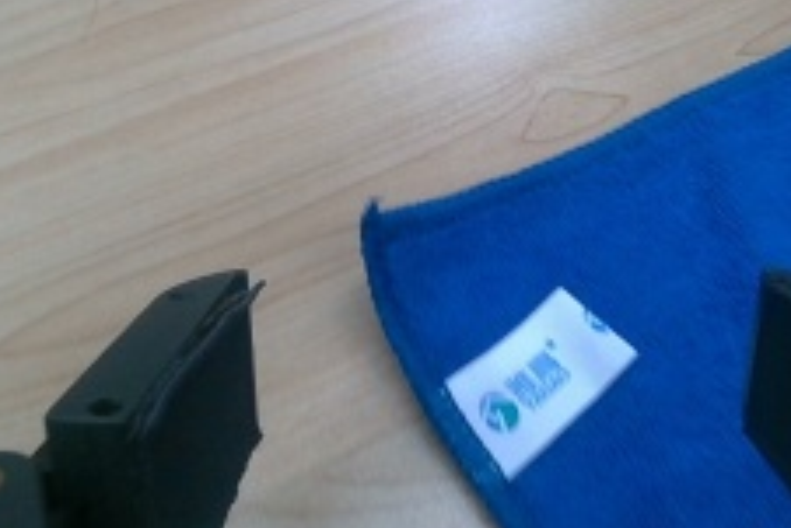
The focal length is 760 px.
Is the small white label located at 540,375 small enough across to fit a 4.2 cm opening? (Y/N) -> Y
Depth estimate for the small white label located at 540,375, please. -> Estimated at 14.9 cm.
